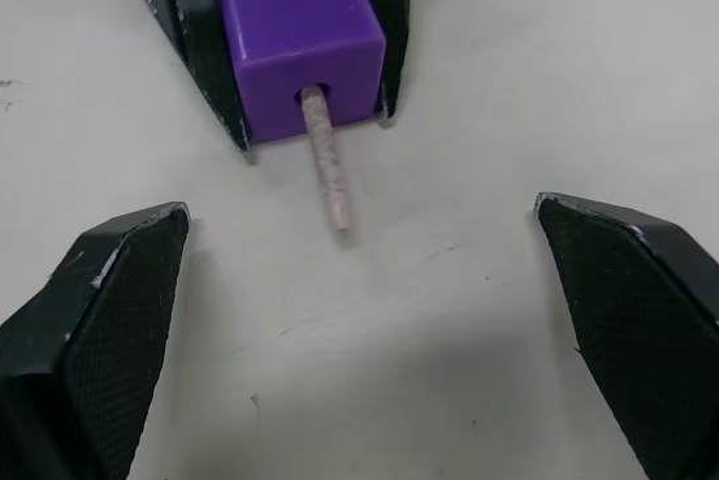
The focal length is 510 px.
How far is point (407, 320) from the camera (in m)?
0.102
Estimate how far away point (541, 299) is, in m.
0.102
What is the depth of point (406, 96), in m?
0.124
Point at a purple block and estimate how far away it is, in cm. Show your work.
Pixel: (302, 24)
Edges: (232, 53), (377, 24)
Size in the image = √((377 - 232)² + (53 - 24)²) = 148 px
Physical size ≈ 2.9 cm
Depth = focal length × physical size / size in the image = 510 × 2.9 / 148 = 10.0 cm
